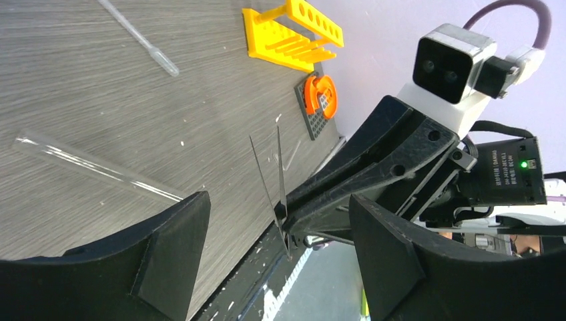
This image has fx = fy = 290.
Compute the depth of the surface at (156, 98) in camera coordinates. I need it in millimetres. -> About 327 mm.
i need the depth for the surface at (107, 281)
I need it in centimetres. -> About 6.2 cm.
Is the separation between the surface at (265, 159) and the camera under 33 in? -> Yes.
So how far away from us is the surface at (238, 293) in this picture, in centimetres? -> About 41.4 cm.
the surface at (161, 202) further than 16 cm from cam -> Yes.
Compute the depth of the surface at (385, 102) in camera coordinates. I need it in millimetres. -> About 210 mm.
